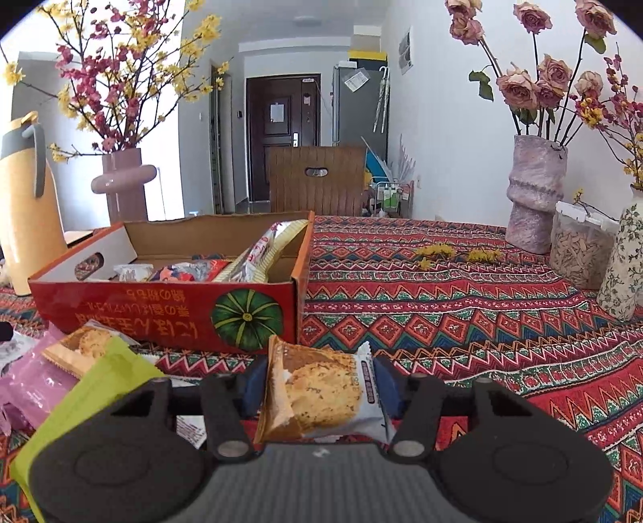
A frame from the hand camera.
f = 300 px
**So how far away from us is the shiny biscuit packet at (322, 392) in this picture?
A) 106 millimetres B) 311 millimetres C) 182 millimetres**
A)

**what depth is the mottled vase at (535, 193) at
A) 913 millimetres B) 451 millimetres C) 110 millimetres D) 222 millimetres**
B)

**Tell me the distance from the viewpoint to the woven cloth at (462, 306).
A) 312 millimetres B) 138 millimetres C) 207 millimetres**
A)

